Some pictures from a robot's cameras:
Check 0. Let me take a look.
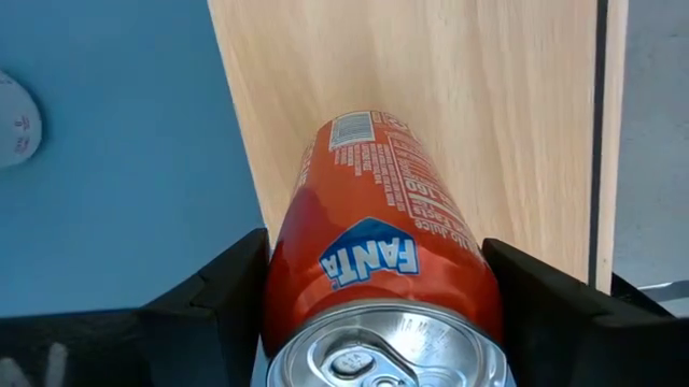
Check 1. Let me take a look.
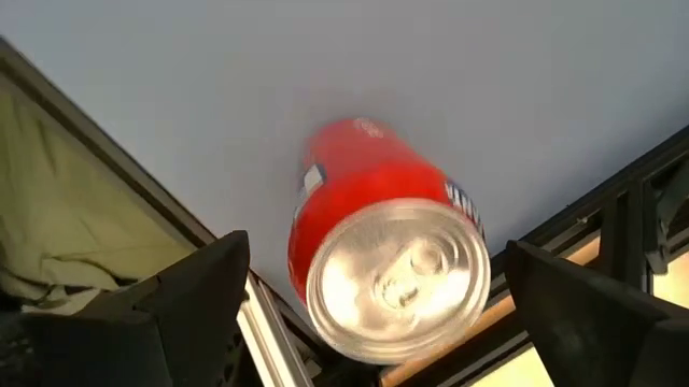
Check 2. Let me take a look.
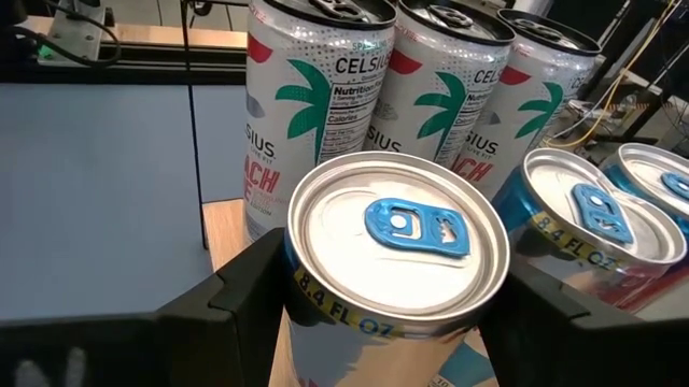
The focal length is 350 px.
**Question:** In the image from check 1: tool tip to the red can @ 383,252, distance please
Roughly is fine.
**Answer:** roughly 9 millimeters

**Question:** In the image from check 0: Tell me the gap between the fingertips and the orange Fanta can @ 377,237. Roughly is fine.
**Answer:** roughly 37 millimeters

